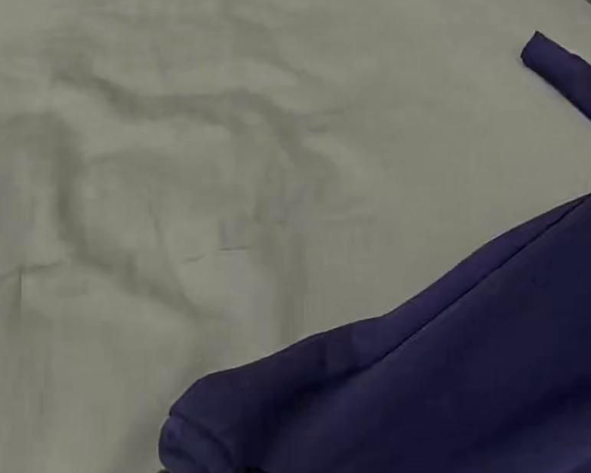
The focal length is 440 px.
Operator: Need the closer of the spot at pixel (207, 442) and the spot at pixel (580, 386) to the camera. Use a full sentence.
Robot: Of the spot at pixel (207, 442) and the spot at pixel (580, 386), nearest the camera position is the spot at pixel (207, 442).
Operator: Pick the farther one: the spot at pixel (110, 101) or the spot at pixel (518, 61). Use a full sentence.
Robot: For the spot at pixel (110, 101) versus the spot at pixel (518, 61), the deeper object is the spot at pixel (518, 61).
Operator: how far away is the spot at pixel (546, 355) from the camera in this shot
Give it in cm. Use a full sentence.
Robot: The spot at pixel (546, 355) has a depth from the camera of 16.6 centimeters.
